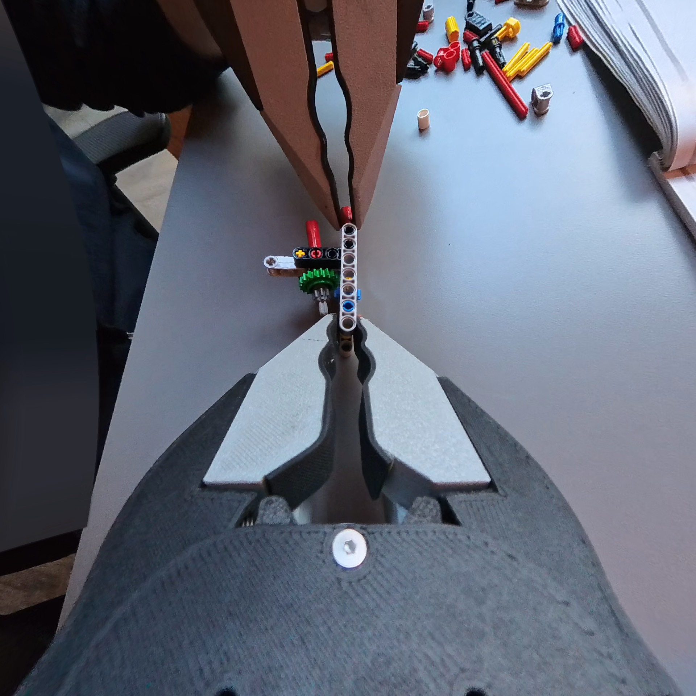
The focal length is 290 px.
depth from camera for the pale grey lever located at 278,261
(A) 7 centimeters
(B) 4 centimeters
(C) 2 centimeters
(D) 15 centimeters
D
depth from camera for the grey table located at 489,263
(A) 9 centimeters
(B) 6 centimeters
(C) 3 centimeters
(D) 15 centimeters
D
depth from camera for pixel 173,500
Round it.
6 centimeters
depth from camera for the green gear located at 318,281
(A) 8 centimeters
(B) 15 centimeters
B
